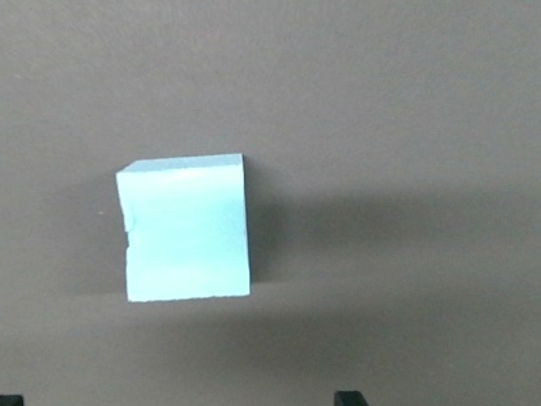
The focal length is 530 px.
Which has the larger distance to the camera, the blue block at (188, 233) or the spot at (115, 131)?
The spot at (115, 131)

Find the distance between the spot at (296, 297) and the blue block at (188, 233).
Around 98 mm

Guess how far the spot at (304, 145) is from the lens.
Around 288 mm

Depth of the spot at (160, 33) from the viewer?
Around 271 mm

Say whether the spot at (320, 139) is located less than 100 mm from the camera that shot this. Write 1 for yes and 0 for no.
0

please estimate depth for the spot at (251, 135)
Around 284 mm

What's the distance from my viewpoint to the spot at (342, 55)?
Around 281 mm

